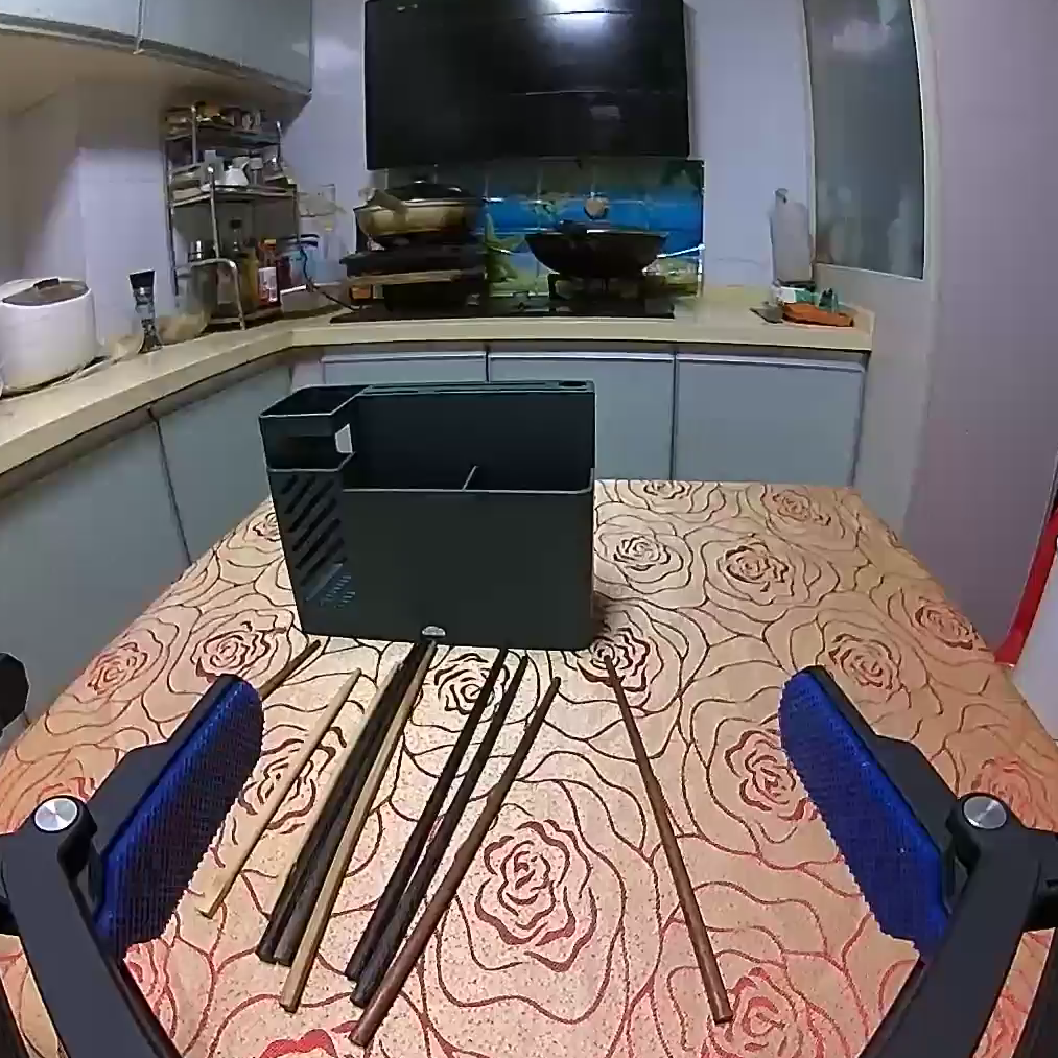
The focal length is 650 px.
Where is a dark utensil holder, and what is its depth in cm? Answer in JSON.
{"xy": [436, 511], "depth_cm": 38.7}
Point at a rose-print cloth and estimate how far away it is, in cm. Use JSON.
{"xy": [553, 987], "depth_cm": 20.0}
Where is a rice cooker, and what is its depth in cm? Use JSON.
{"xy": [30, 332], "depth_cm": 88.6}
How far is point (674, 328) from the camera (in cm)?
115.1
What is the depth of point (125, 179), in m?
1.139
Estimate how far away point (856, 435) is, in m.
1.153
